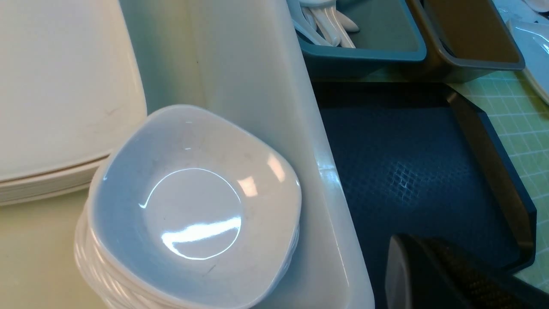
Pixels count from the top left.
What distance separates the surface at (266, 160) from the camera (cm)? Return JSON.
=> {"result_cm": 28}
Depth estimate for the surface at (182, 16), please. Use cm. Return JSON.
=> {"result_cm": 46}
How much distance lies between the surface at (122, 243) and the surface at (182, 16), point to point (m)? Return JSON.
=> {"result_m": 0.33}
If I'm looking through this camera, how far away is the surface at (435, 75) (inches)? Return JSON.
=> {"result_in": 23}
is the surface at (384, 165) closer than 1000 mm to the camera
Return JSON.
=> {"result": true}
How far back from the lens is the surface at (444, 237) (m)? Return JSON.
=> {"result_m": 0.51}
